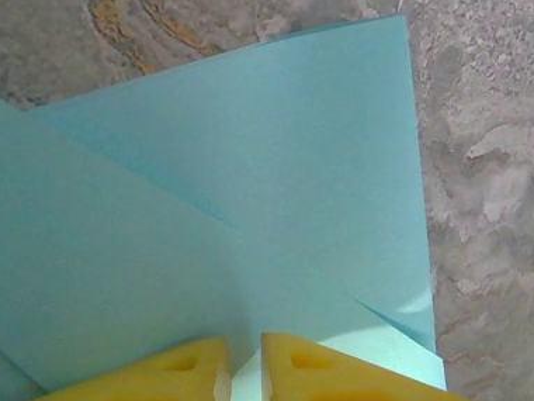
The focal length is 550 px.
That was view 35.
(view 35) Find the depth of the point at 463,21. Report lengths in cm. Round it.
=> Roughly 12 centimetres.
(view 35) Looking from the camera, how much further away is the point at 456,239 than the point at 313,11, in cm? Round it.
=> Approximately 5 centimetres.
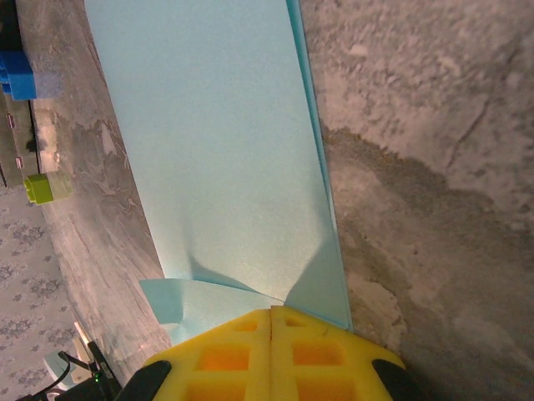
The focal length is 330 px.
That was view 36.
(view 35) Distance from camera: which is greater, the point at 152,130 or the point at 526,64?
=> The point at 526,64.
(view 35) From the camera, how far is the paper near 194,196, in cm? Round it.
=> Somewhere near 8 centimetres.
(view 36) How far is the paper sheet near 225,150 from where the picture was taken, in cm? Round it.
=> Its depth is about 9 centimetres.
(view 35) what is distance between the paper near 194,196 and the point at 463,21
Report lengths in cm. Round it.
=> That's roughly 7 centimetres.
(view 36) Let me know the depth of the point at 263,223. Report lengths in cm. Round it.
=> It's 9 centimetres away.
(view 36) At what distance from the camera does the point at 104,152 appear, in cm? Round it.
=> I'd say 19 centimetres.
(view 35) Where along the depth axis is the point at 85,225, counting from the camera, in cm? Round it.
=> Estimated at 7 centimetres.
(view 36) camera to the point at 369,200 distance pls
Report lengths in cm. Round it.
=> Somewhere near 6 centimetres.
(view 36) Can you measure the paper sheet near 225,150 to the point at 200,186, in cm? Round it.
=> Straight line: 2 centimetres.
